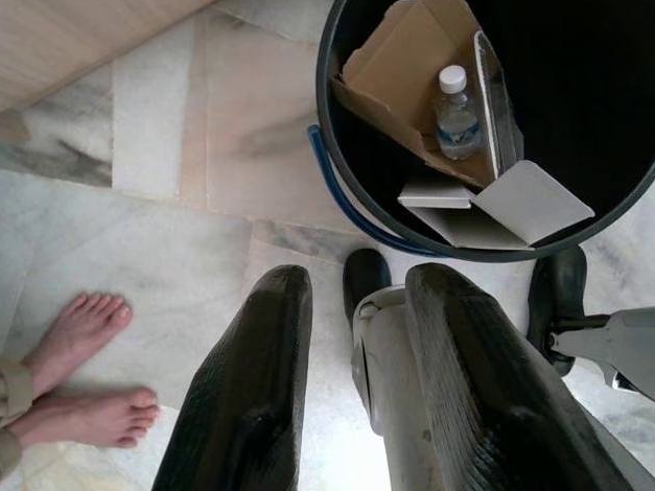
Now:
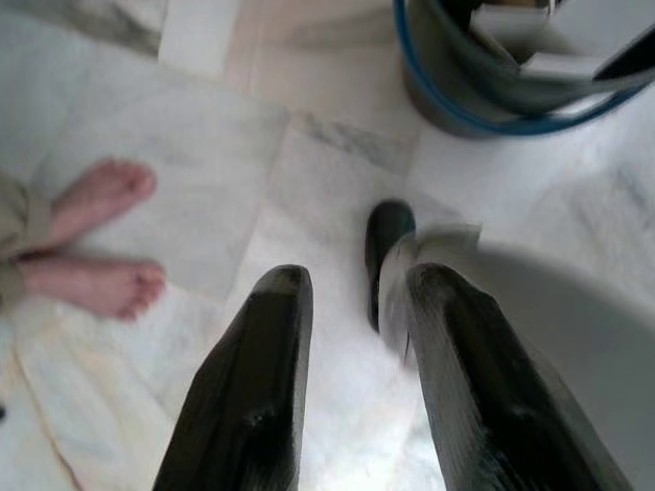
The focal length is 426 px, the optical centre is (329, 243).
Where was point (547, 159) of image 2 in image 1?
hidden
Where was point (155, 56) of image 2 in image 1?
[109, 186]
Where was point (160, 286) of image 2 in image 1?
[154, 410]
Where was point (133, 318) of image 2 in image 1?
[133, 443]
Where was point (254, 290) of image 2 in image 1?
on the gripper
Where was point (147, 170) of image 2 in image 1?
[122, 300]
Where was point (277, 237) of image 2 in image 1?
hidden
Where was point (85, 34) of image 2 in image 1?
[38, 174]
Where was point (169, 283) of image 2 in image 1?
[163, 406]
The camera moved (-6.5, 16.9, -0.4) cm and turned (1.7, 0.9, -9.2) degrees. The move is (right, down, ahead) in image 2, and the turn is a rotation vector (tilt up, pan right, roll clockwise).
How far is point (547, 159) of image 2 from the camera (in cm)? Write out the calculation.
In image 1: hidden, so can't triangulate
Depth by eye ≈ 62.9 cm
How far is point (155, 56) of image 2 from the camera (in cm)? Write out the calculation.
In image 1: (109, 186)
Lens distortion: small
With the camera's turn undone = (109, 186) rotated by (-1.7, -0.9, 9.2) degrees = (113, 163)
Disparity in y = 163 - 56 = 107 px
Pixels from centre = 163 - 243 = -80 px
Depth = (focal length * move down - pixels from centre * move ahead) / disparity = (426 * 16.9 - (-80) * (-0.4)) / 107 = (7199.4 - 32) / 107 = 7167.4 / 107 = 67.0 cm
